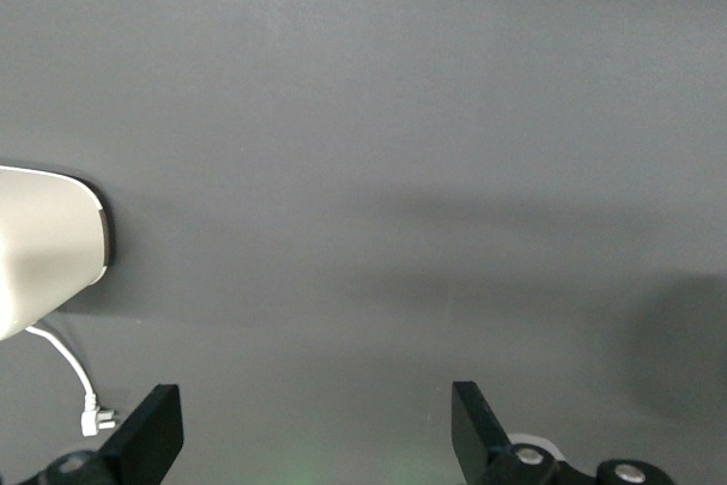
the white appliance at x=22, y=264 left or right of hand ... Left
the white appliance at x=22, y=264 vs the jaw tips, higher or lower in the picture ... Higher
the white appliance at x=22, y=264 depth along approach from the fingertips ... 24cm
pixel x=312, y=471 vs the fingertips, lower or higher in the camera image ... Lower
